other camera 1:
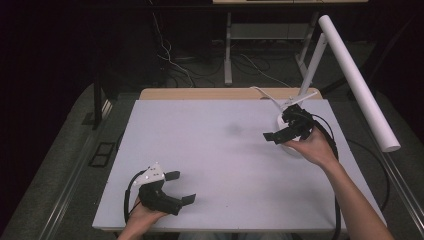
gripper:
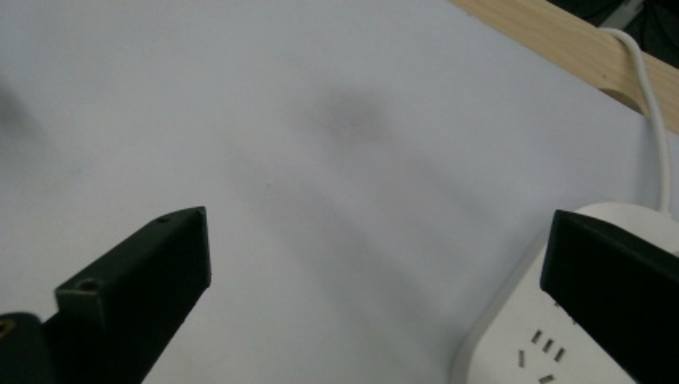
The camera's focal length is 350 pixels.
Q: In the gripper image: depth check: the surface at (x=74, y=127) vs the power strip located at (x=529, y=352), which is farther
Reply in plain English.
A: Looks like the surface at (x=74, y=127).
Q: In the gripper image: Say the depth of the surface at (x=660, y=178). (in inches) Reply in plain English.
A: Around 9.5 inches.
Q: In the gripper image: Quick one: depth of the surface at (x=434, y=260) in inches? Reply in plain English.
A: Estimated at 8.9 inches.
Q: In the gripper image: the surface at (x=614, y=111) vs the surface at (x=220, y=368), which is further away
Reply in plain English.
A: The surface at (x=614, y=111).
